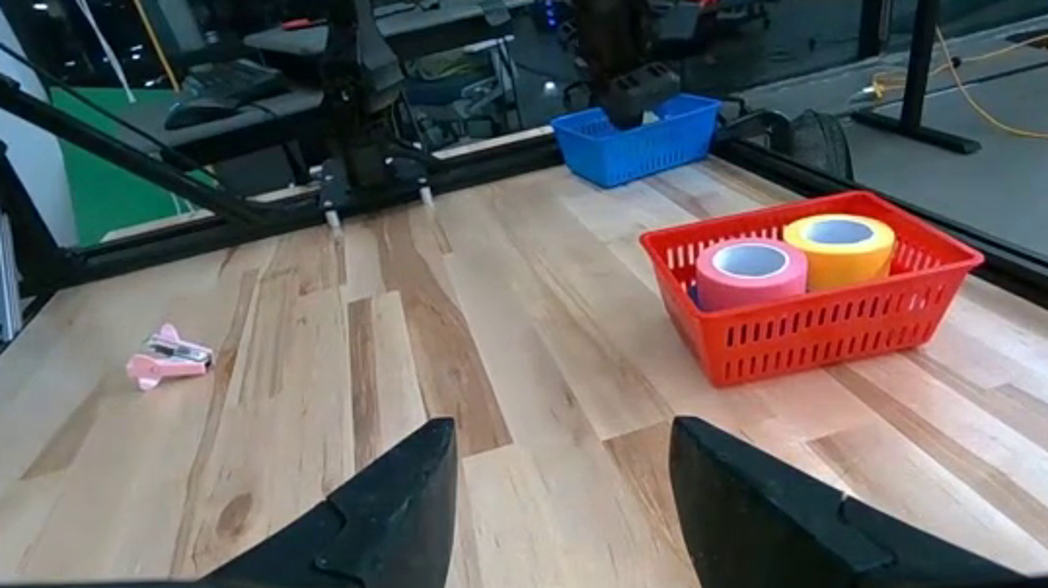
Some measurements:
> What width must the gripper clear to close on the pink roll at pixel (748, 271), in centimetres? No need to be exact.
6
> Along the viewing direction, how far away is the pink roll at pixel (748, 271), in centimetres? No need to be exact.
36
